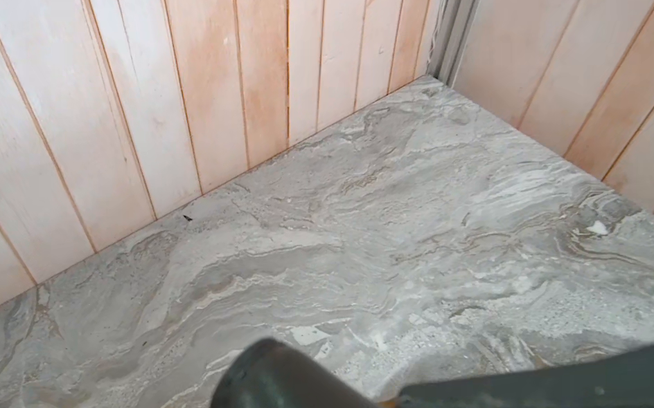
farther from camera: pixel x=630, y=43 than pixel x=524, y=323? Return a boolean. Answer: true
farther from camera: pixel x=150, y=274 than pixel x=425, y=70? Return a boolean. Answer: false
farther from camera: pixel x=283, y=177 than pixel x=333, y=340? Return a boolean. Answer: true
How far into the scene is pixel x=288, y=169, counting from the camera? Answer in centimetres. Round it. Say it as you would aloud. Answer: fifty-eight centimetres
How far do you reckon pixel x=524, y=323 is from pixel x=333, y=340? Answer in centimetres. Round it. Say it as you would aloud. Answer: nineteen centimetres
